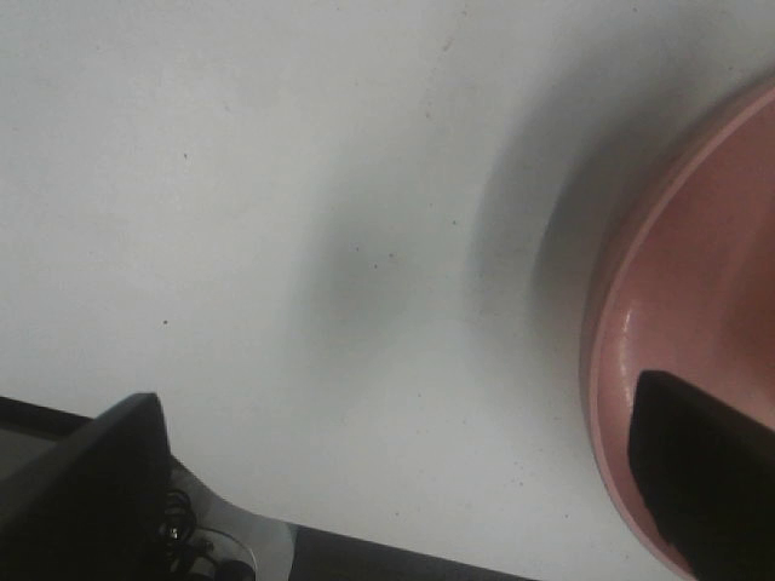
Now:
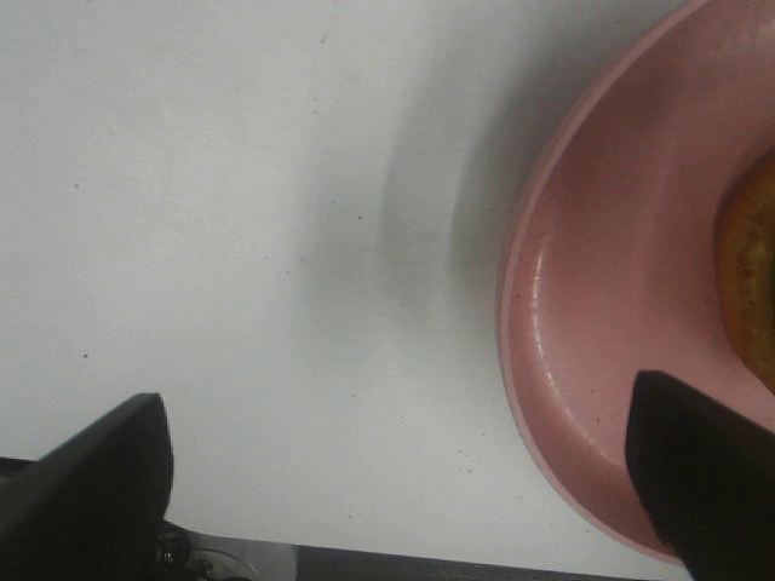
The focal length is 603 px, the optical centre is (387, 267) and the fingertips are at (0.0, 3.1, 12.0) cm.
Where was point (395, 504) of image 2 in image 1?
[440, 507]
